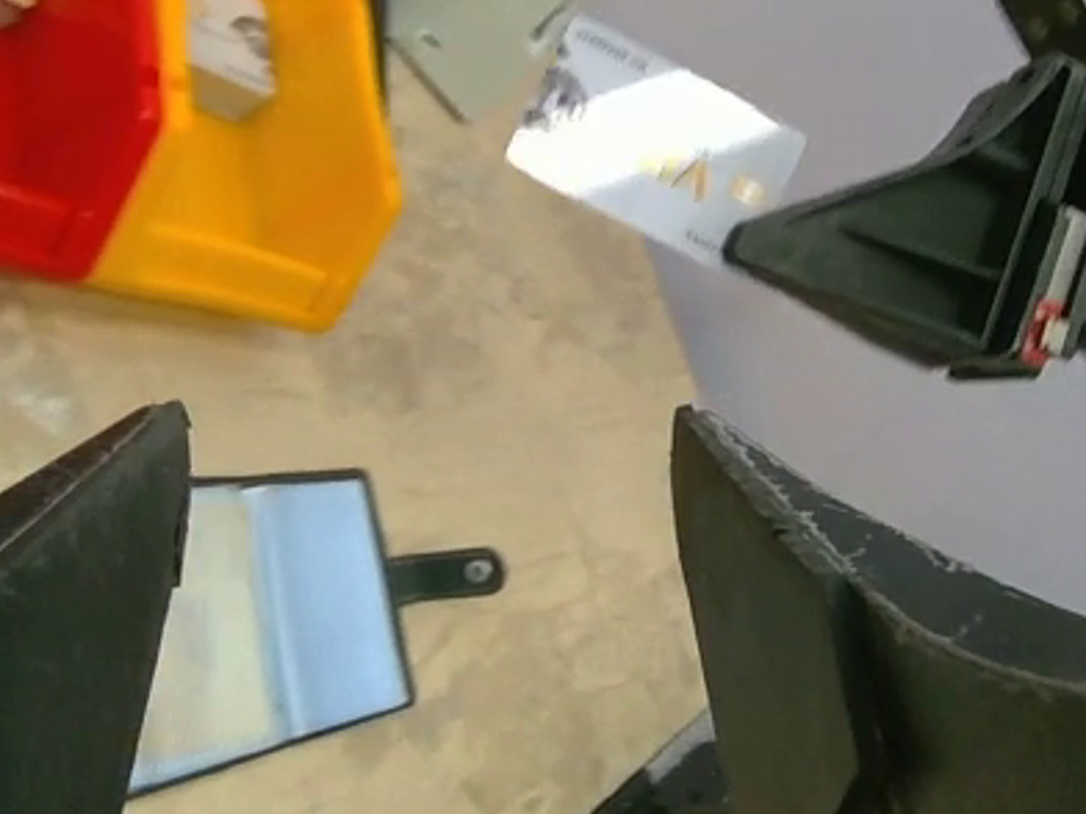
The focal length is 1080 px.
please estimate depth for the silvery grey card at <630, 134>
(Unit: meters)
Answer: 0.339 m
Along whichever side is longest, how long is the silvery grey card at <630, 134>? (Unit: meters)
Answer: 0.081 m
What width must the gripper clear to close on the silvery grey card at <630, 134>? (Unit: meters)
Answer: 0.053 m
